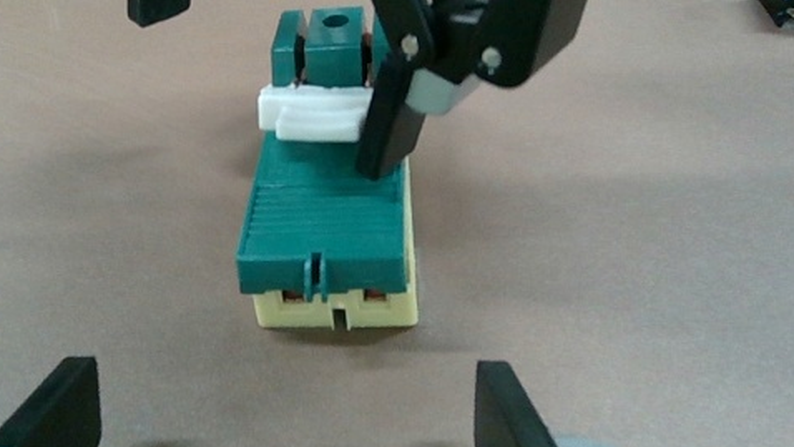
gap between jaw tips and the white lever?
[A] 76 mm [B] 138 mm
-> A
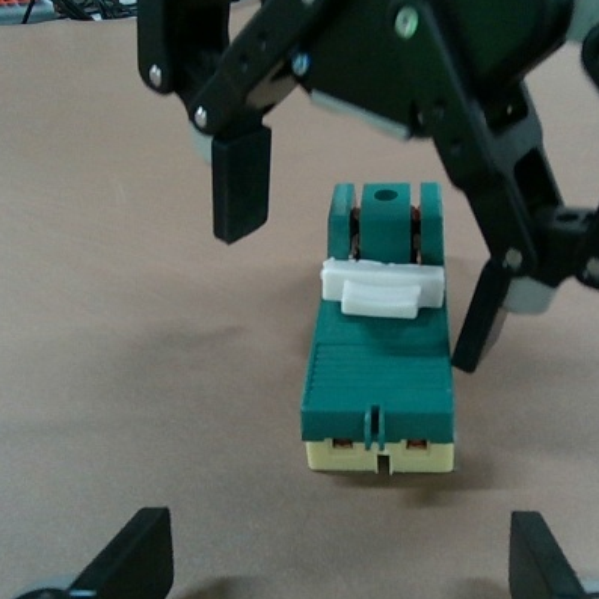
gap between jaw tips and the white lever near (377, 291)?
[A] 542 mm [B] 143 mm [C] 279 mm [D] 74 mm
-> D
